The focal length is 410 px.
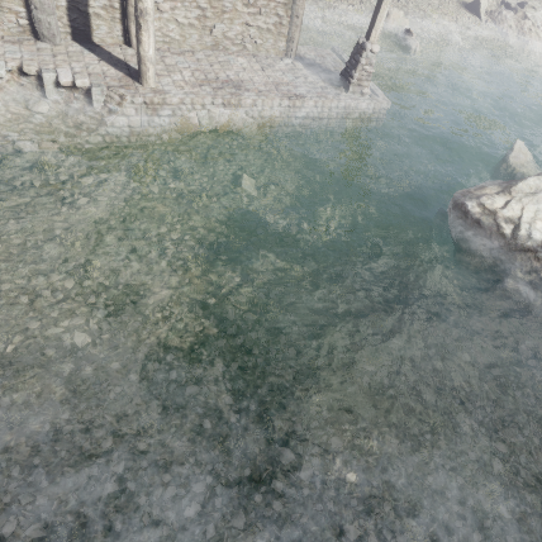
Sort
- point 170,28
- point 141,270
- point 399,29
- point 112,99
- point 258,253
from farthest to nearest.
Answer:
point 399,29 > point 170,28 > point 112,99 > point 258,253 > point 141,270

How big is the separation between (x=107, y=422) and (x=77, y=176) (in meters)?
5.91

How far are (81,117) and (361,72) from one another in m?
8.25

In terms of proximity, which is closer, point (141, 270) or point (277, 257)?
point (141, 270)

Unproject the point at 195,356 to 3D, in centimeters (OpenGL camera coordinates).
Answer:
(-132, -154, -763)

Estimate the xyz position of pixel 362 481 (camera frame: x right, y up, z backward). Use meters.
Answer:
(1.52, -3.41, -6.55)

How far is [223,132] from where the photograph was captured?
11907mm

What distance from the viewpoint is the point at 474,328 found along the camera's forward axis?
352 inches

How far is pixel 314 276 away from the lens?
30.3ft

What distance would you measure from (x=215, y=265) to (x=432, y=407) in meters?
5.28

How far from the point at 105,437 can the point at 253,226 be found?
5379mm

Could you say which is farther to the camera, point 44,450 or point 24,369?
point 24,369

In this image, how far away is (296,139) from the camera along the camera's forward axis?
12.3 m

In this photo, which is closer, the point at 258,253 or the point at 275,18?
the point at 258,253

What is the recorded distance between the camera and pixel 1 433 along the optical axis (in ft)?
21.3

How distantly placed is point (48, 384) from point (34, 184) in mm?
4893

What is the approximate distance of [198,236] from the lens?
945cm

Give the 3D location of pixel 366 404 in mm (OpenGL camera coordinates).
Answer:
(1804, -2464, -7430)

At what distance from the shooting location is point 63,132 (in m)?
10.5

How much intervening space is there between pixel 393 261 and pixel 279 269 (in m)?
2.96

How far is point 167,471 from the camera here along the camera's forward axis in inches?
251

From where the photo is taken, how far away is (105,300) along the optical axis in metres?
8.10

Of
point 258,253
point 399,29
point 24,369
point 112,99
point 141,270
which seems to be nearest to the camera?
point 24,369
